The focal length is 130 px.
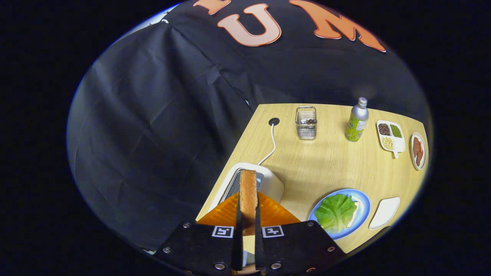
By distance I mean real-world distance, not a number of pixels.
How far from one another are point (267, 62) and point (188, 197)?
1.115 metres

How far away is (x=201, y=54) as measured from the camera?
60.9 cm

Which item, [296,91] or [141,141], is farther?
[296,91]

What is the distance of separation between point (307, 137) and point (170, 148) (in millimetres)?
735

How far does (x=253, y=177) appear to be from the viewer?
0.422 ft

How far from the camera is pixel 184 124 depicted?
0.713m

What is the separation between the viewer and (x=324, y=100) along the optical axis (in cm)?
60.8

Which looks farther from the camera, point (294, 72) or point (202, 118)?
point (202, 118)

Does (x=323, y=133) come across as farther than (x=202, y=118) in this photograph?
No

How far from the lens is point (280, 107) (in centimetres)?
65.2

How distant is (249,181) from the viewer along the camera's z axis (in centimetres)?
12.4

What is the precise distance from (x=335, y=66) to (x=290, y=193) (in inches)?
25.56

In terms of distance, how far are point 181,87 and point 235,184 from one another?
2.449ft

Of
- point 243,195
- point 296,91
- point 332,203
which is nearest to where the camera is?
point 243,195

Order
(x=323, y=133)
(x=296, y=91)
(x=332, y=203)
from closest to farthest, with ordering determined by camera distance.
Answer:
(x=332, y=203)
(x=323, y=133)
(x=296, y=91)

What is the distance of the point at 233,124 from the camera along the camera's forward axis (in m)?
1.018

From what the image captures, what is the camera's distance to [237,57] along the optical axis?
63.0 centimetres

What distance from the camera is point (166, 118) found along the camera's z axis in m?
0.618

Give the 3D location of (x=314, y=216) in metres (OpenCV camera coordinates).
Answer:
(0.185, 0.239, 0.264)

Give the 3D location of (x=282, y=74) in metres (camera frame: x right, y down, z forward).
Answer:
(0.194, -0.469, 0.623)

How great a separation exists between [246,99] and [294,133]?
60.1cm

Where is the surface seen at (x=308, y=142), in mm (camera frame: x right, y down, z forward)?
(230, -1, 453)

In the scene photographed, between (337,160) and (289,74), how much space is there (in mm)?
578
